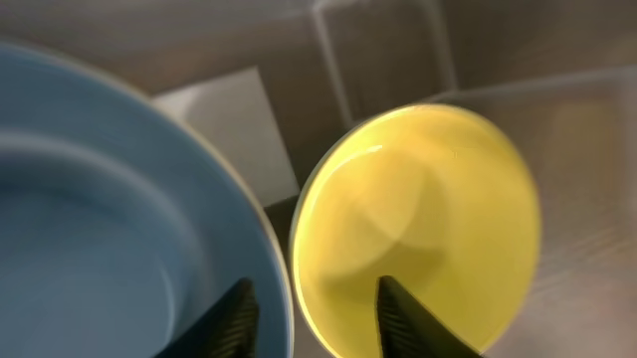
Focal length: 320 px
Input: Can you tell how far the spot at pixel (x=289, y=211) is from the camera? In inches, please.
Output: about 7.2 in
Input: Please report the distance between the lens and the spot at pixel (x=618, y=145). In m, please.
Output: about 0.253 m
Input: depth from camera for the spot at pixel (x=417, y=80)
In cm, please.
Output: about 19.9 cm
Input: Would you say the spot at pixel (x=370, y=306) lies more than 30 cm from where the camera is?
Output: nope
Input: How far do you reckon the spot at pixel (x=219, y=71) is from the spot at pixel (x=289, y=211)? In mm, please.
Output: about 84 mm
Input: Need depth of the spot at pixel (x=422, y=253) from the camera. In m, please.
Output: about 0.187 m
